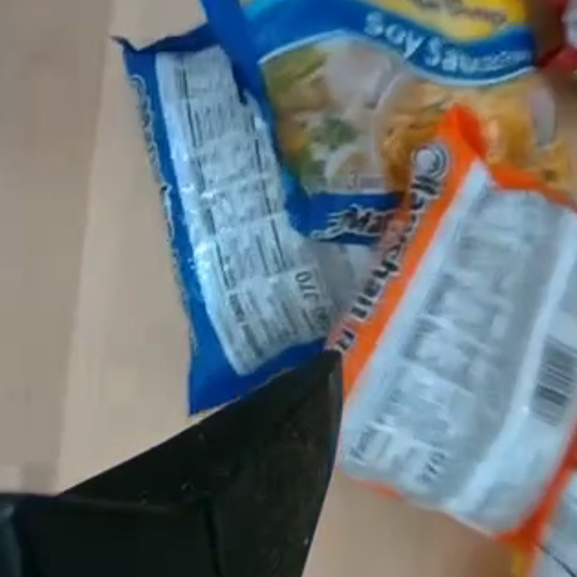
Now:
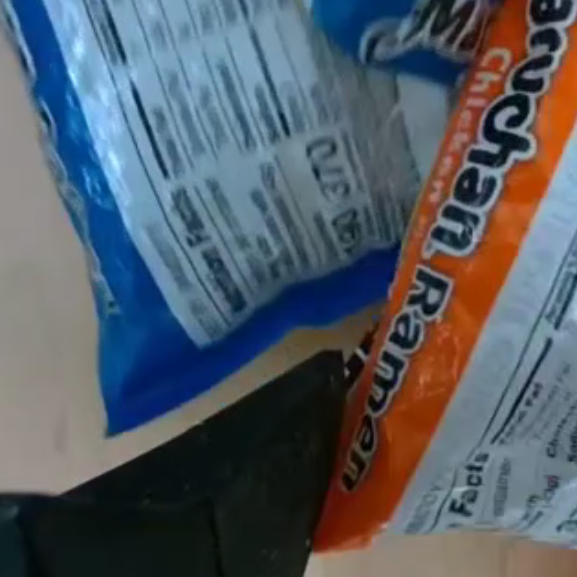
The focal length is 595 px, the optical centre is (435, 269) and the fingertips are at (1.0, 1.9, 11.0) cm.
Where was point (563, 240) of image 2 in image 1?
[413, 317]
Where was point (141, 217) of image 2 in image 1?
[214, 307]
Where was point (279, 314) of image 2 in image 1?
[284, 365]
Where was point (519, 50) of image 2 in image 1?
[404, 224]
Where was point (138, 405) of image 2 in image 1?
[208, 400]
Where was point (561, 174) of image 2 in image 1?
[413, 283]
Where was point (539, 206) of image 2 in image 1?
[400, 298]
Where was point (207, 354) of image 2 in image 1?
[242, 378]
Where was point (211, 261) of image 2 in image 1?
[246, 331]
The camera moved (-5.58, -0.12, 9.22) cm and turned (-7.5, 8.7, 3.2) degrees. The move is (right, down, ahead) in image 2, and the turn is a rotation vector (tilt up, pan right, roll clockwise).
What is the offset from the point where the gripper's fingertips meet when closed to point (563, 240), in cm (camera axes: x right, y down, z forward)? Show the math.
Match in image 1: (413, 317)
Lens distortion: small
Corrected for the turn = (413, 317) rotated by (7.5, -8.7, -3.2) degrees = (322, 243)
Parallax in x = 322 - 563 = -241 px
Pixels from centre = 322 - 435 = -113 px
Depth = (focal length * move right - pixels from centre * move ahead) / parallax = (595 * (-5.58) - (-113) * 9.22) / (-241) = (-3320.1 - (-1041.86)) / (-241) = -2278.24 / (-241) = 9.5 cm
Right of the camera = (x - centre x) * depth / focal length = (563 - 435) * 9.5 / 595 = 2.0 cm
Down from the camera = (y - centre y) * depth / focal length = (240 - 269) * 9.5 / 595 = -0.5 cm
Offset = (right, down, depth) - fingertips = (2.0, -0.5, 9.5) - (1.0, 1.9, 11.0) = (1.0, -2.4, -1.5) cm
Would closing now pinch that exact spot? no
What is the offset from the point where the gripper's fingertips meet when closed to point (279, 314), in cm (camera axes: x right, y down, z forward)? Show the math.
Match in image 1: (284, 365)
Lens distortion: small
Corrected for the turn = (284, 365) rotated by (7.5, -8.7, -3.2) degrees = (190, 300)
Parallax in x = 190 - 279 = -89 px
Pixels from centre = 190 - 435 = -245 px
Depth = (focal length * move right - pixels from centre * move ahead) / parallax = (595 * (-5.58) - (-245) * 9.22) / (-89) = (-3320.1 - (-2258.9)) / (-89) = -1061.2 / (-89) = 11.9 cm
Right of the camera = (x - centre x) * depth / focal length = (279 - 435) * 11.9 / 595 = -3.1 cm
Down from the camera = (y - centre y) * depth / focal length = (314 - 269) * 11.9 / 595 = 0.9 cm
Offset = (right, down, depth) - fingertips = (-3.1, 0.9, 11.9) - (1.0, 1.9, 11.0) = (-4.1, -1.0, 0.9) cm
Would closing now pinch that exact spot? maybe
